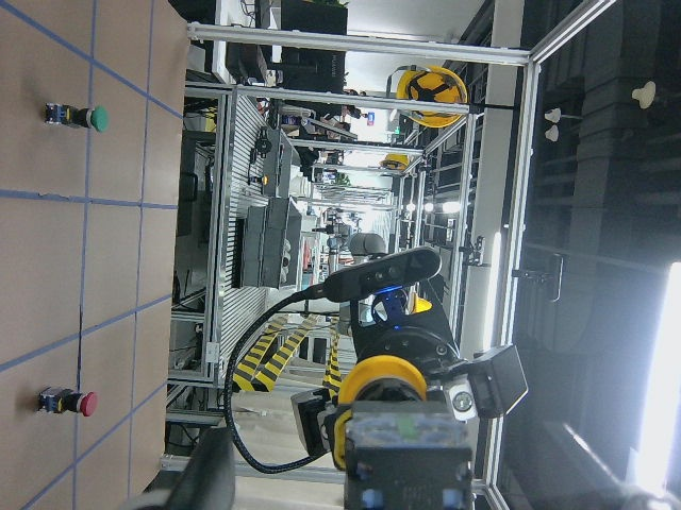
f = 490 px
- distance from camera to point (25, 240)?
(1) 403 millimeters
(2) 708 millimeters
- 2
- distance from camera to point (118, 411)?
(1) 1891 millimeters
(2) 1073 millimeters
(3) 5876 millimeters
(4) 3334 millimeters
- 2
- distance from camera to point (140, 269)?
(1) 4646 millimeters
(2) 1127 millimeters
(3) 555 millimeters
(4) 2289 millimeters
- 2
- distance from camera to point (45, 376)?
(1) 784 millimeters
(2) 1538 millimeters
(3) 5921 millimeters
(4) 3018 millimeters
- 1
- distance from camera to point (39, 396)?
(1) 775 millimeters
(2) 347 millimeters
(3) 232 millimeters
(4) 518 millimeters
- 1
- distance from camera to point (214, 311)?
(1) 4734 millimeters
(2) 2999 millimeters
(3) 1900 millimeters
- 3
- Has point (517, 247) got more than 600 millimeters of space between it and the camera?
(1) No
(2) Yes
- 2
- From point (140, 269), how far is point (517, 247)?
(1) 947 millimeters
(2) 314 millimeters
(3) 545 millimeters
(4) 1645 millimeters
- 1
